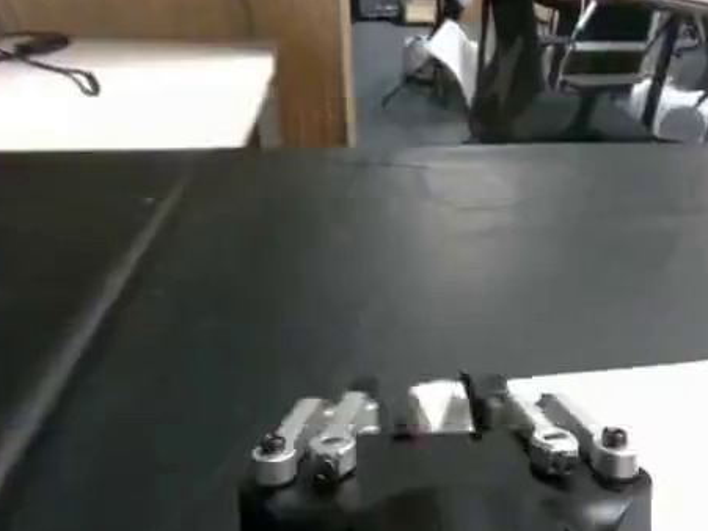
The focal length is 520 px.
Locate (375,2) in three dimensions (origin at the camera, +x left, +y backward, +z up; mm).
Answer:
(-257, -5752, 2940)

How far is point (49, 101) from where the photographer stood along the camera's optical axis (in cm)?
73.9

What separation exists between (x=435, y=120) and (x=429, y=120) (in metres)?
0.039

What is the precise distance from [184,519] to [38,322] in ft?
0.584

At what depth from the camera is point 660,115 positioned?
101.33 inches

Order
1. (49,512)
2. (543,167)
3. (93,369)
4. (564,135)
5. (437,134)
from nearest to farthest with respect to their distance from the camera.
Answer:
(49,512)
(93,369)
(543,167)
(564,135)
(437,134)

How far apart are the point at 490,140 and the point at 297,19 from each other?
0.878 meters

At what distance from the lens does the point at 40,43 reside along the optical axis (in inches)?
40.37

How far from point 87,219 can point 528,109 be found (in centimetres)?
139.4

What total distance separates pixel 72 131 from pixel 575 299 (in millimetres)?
601

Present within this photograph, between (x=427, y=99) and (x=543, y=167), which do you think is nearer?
(x=543, y=167)

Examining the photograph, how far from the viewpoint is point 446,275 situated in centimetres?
35.5

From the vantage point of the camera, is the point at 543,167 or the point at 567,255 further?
the point at 543,167

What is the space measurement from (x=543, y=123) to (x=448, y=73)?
2.014 meters

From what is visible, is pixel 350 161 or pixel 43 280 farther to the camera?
pixel 350 161

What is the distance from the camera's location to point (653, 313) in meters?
0.311

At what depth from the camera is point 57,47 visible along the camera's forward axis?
1.019 m

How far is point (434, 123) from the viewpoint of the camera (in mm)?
3102

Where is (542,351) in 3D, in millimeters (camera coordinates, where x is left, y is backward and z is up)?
(-109, -290, -49)

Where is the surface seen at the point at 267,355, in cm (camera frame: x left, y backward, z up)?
(4.8, -30.1, -5.1)

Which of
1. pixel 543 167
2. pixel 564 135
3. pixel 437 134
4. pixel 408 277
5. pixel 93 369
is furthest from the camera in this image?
pixel 437 134

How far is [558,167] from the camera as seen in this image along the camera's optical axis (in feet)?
1.615

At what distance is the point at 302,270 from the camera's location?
1.209ft
